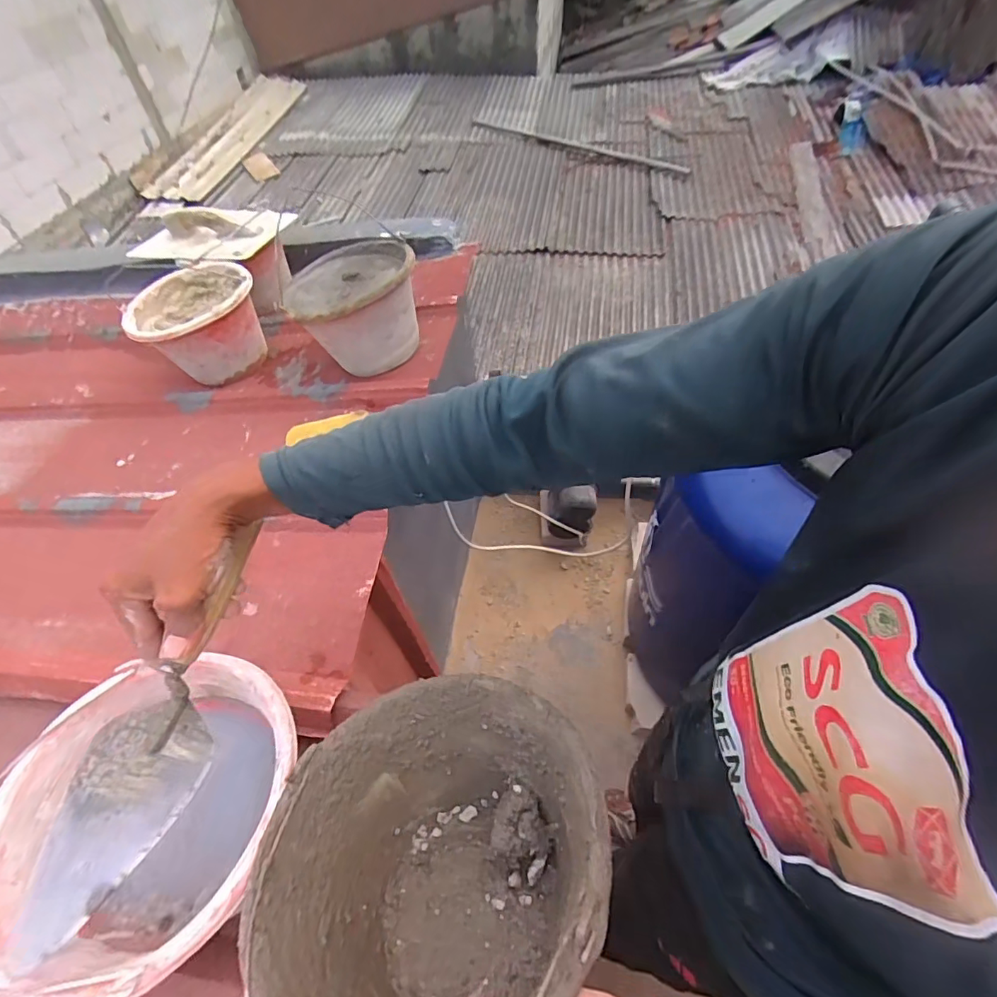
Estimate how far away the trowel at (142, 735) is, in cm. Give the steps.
Edges: (258, 522), (10, 978)
True size: about 39.1 cm
Apparent size = sqrt((258 - 10)^2 + (978 - 522)^2) = 519 px
Focal length: about 500 px
Depth = focal length * true size / apparent size = 500 * 39.1 / 519 = 37.7 cm
